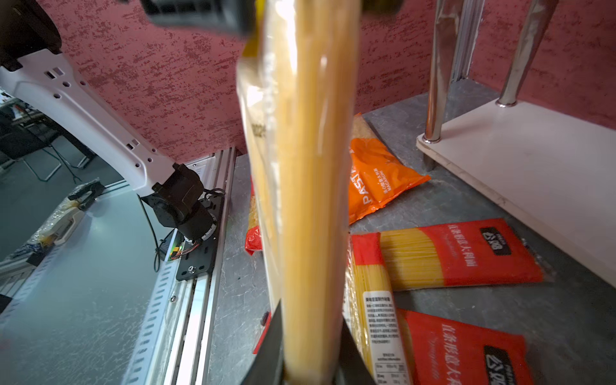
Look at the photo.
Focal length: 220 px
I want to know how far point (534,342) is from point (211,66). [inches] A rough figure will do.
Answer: They're about 29 in apart.
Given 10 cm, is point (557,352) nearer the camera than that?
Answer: no
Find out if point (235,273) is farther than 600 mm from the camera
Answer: no
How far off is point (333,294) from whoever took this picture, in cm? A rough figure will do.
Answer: Somewhere near 5 cm.
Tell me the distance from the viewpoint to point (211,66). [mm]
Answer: Somewhere near 557 mm.
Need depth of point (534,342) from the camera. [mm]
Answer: It's roughly 232 mm from the lens.
